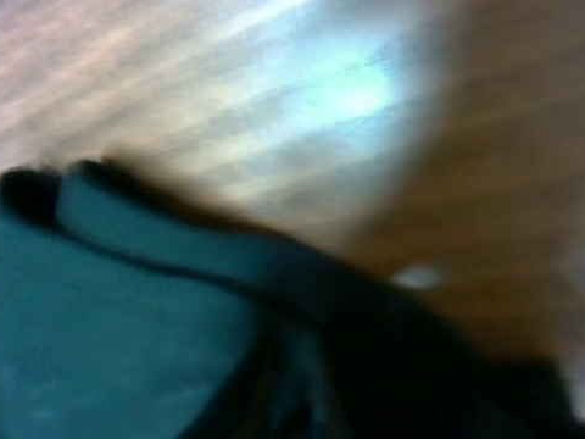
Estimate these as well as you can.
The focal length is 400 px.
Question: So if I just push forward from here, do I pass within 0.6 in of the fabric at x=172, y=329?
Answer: no

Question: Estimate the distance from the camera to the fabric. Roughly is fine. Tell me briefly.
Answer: Estimated at 4 in.

